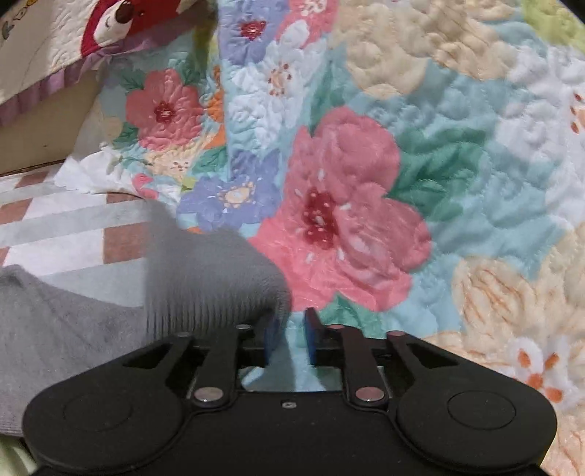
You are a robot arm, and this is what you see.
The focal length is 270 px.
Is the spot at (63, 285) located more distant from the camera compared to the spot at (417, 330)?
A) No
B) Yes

B

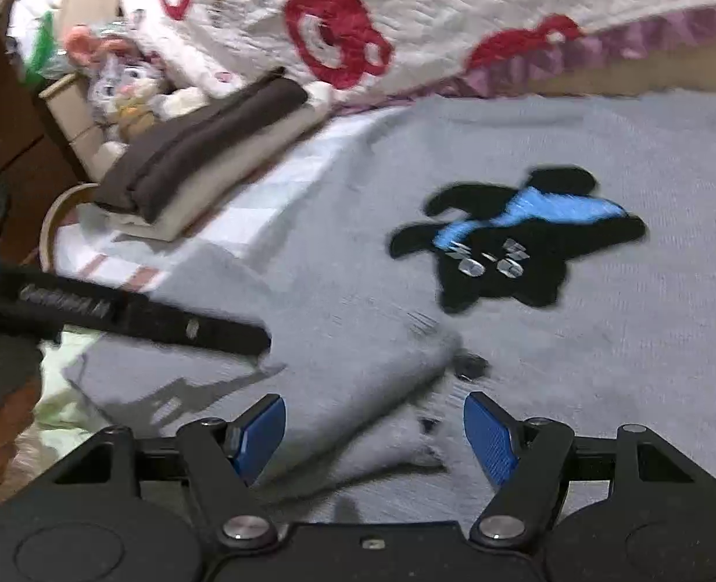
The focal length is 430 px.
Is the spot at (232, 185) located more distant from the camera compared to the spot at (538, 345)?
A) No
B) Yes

B

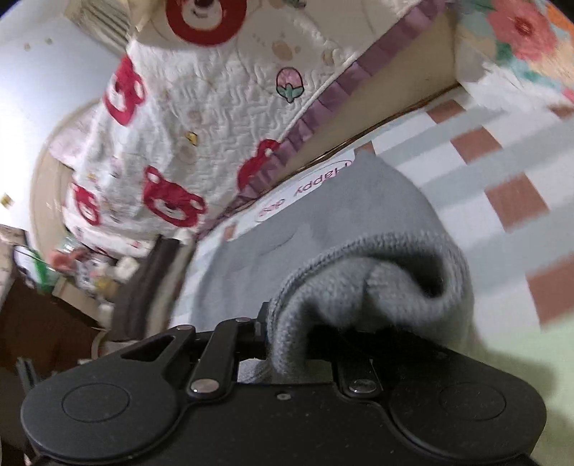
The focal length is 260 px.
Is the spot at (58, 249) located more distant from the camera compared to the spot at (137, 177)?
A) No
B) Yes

B

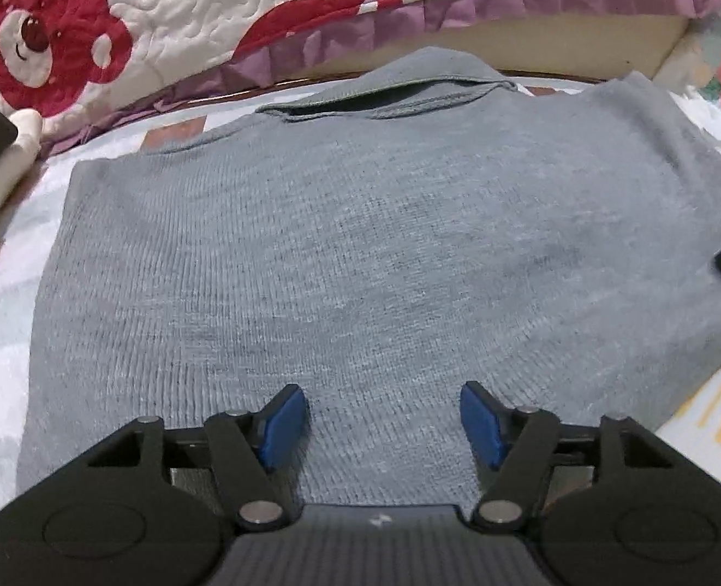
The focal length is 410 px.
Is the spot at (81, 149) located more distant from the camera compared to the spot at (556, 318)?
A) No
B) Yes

B

